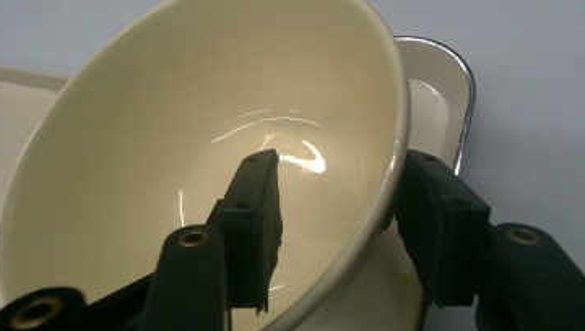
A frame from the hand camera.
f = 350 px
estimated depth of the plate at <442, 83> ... 0.14 m
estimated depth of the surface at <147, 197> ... 0.14 m
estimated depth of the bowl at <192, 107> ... 0.15 m
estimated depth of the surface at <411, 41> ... 0.14 m
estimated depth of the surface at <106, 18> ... 0.29 m
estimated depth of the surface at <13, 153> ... 0.24 m
